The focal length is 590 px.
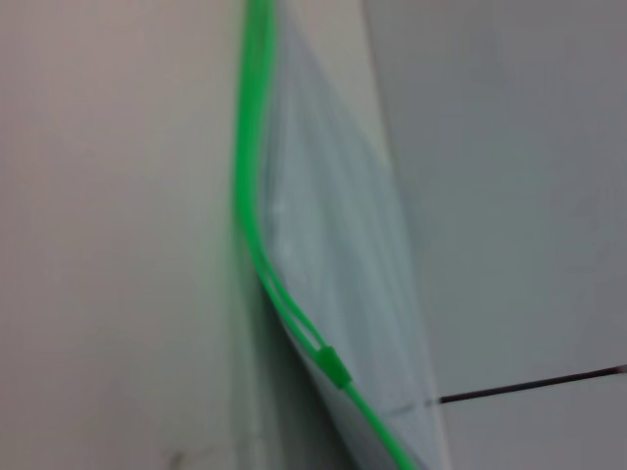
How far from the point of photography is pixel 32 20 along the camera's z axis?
132mm

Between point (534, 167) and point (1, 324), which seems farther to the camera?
point (534, 167)

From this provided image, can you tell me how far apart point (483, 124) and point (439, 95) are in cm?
4.6

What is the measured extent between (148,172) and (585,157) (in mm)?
352

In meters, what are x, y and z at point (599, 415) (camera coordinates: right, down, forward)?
(0.176, 0.113, 0.379)

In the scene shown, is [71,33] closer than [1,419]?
No

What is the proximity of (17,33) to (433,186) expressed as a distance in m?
0.373

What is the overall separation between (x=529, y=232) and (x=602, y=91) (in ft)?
0.368

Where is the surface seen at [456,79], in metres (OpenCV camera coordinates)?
(0.109, -0.126, 0.478)

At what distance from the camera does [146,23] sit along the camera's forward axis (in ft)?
0.567

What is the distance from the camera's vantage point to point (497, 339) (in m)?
0.418

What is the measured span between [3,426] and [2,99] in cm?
6.3

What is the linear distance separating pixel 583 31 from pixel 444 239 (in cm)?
18.3

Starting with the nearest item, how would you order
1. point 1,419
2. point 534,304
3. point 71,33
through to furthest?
1. point 1,419
2. point 71,33
3. point 534,304

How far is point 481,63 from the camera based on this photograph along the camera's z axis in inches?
18.55

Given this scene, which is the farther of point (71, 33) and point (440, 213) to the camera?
point (440, 213)

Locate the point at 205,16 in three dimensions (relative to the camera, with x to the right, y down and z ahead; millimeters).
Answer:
(-40, -77, 207)

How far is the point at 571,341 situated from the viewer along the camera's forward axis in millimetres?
396

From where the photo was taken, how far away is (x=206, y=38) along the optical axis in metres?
0.204

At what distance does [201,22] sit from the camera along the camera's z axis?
0.668 feet

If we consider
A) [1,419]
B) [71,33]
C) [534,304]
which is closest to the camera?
[1,419]

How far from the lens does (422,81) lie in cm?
49.0

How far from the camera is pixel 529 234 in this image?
42.5cm
